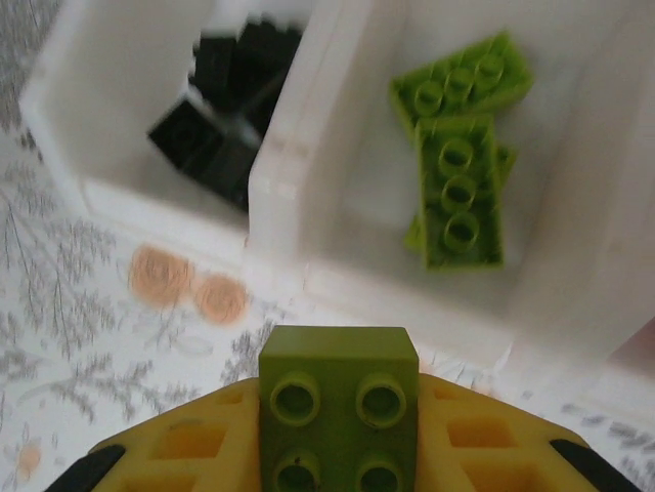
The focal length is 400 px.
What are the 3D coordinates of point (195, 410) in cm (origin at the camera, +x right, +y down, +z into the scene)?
(-2.5, 3.1, 7.4)

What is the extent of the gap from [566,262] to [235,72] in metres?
0.181

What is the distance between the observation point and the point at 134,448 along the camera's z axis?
0.203 feet

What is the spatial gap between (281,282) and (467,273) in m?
0.095

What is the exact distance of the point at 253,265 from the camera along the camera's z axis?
0.183 meters

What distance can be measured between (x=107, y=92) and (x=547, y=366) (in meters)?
0.235

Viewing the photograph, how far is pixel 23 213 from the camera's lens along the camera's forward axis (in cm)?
25.2

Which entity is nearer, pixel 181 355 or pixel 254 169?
pixel 254 169

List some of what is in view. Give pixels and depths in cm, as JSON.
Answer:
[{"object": "green bricks", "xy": [461, 174], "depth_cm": 16.9}, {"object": "green brick", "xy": [338, 395], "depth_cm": 7.5}]

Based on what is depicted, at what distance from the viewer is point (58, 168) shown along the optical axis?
0.189 metres

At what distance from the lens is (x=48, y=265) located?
0.244m

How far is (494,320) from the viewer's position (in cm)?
16.4

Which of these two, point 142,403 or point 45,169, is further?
point 45,169

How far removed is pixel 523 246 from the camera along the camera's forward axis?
0.203 metres

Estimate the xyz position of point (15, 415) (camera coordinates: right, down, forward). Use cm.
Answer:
(-18.6, 10.0, 23.3)

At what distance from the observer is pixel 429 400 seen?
0.253ft

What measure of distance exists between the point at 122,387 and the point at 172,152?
136 mm

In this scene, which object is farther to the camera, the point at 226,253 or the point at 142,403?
the point at 142,403
